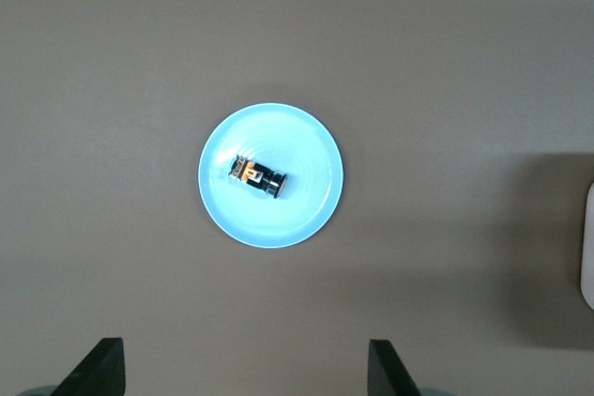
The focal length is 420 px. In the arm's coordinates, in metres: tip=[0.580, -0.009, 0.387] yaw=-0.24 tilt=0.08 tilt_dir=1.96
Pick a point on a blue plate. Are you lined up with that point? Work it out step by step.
Blue plate: pixel (279, 136)
Going straight down, the gripper lands at: (277, 245)
Gap right in the image ≈ 0.004 m
Gap up in the image ≈ 0.142 m
Image right, in the arm's axes = (cos(yaw), sin(yaw)) = (cos(-0.24), sin(-0.24)) = (0.971, -0.238)
Image up, in the arm's axes = (-sin(yaw), cos(yaw)) = (0.238, 0.971)
Move = gap right × image right + gap up × image up = 0.004 × (0.971, -0.238) + 0.142 × (0.238, 0.971) = (0.038, 0.137) m
New position = tip + move = (0.580, -0.009) + (0.038, 0.137) = (0.618, 0.128) m
Distance to move = √(0.038² + 0.137²) = 0.142 m
Lined up (within 0.02 m)? 0.142 ≥ 0.02, so no
